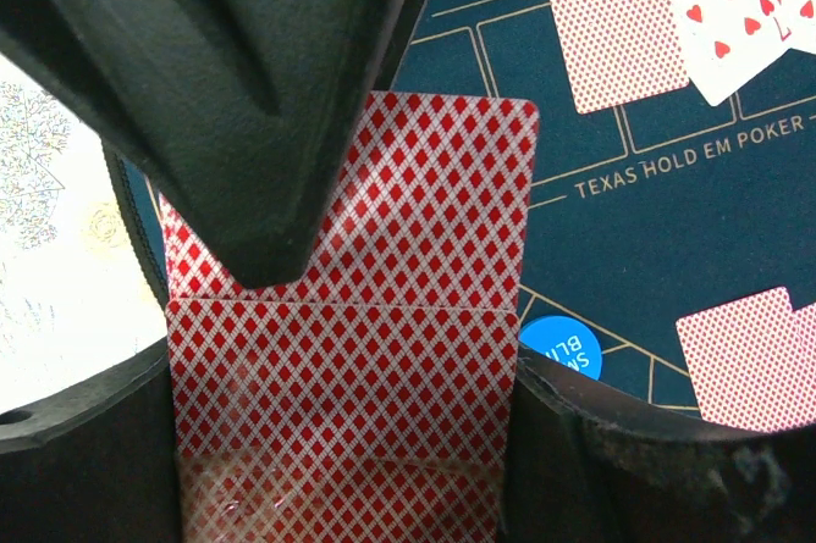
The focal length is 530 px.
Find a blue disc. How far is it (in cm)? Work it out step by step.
Position in the image: (558, 336)
Opposite edges: (529, 323), (601, 357)
Size in pixels = √((601 - 529)² + (357 - 323)²) = 80 px
Real size ≈ 4.3 cm
Depth = focal length × real size / size in pixels = 530 × 4.3 / 80 = 28.5 cm
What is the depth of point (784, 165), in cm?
28.5
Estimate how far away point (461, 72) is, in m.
0.273
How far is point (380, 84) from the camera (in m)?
0.106
